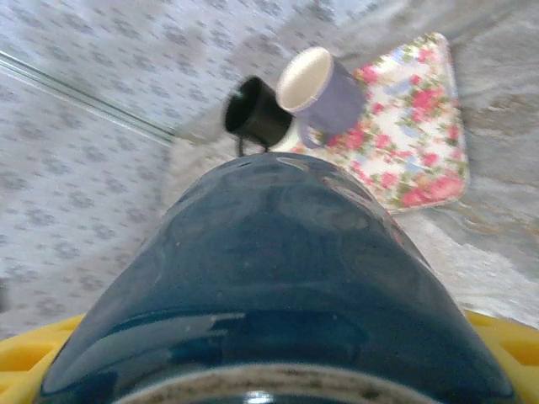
(1) Can I get the width of the lilac mug @ <330, 103>, in metres? Leave out the unit.
Solution: 0.089
(2) How far off is the lilac mug @ <330, 103> from whoever took this picture, in metres? Leave out the unit.
Solution: 0.394
